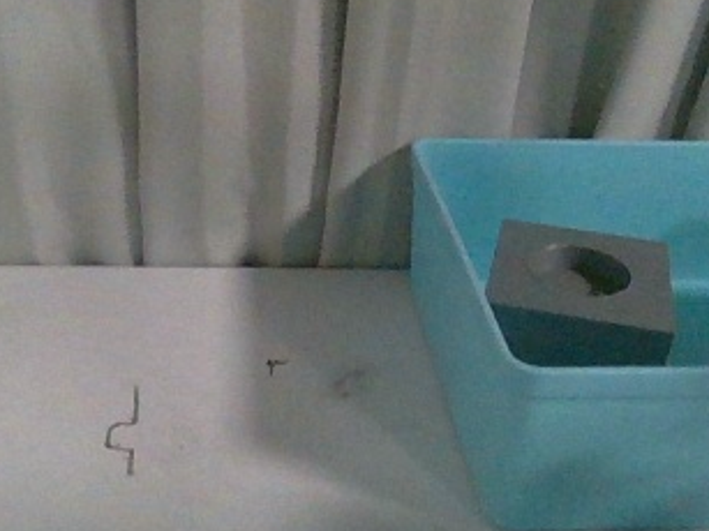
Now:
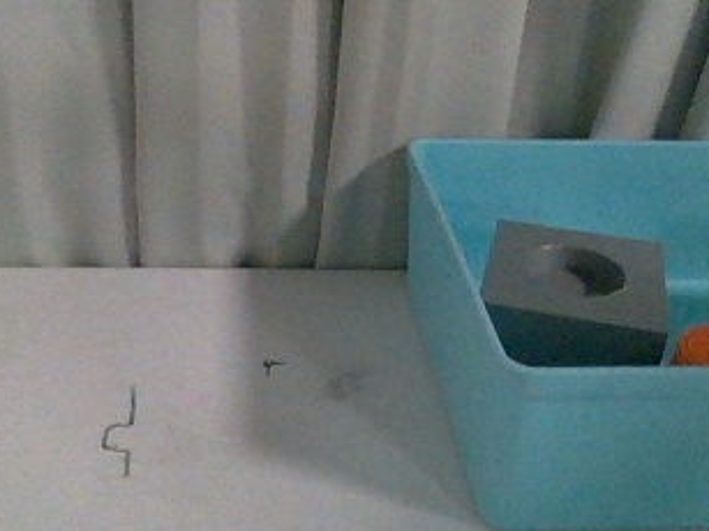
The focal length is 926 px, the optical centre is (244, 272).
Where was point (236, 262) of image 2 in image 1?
[240, 261]
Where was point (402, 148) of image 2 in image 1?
[406, 149]
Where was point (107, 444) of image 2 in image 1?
[110, 443]
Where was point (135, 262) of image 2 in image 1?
[138, 260]
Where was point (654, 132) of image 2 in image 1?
[658, 133]
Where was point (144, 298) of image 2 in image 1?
[146, 298]
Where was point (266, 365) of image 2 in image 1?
[270, 364]
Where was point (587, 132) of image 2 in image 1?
[591, 133]
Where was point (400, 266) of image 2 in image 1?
[404, 266]
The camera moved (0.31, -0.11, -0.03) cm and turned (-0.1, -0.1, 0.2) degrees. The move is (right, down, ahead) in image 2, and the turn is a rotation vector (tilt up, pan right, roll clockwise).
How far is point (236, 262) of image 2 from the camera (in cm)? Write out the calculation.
Same point in image 1: (240, 261)
Lens distortion: small
Corrected for the turn = (240, 261) rotated by (0.1, 0.1, -0.2) degrees = (242, 259)
Shift in x = 242 - 236 = 6 px, too small to triangulate
Estimated depth ≈ 63.5 cm
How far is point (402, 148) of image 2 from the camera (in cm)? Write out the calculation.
Same point in image 1: (406, 149)
Lens distortion: small
Corrected for the turn = (406, 149) rotated by (0.1, 0.1, -0.2) degrees = (407, 147)
Shift in x = 407 - 402 = 5 px, too small to triangulate
Estimated depth ≈ 57.2 cm
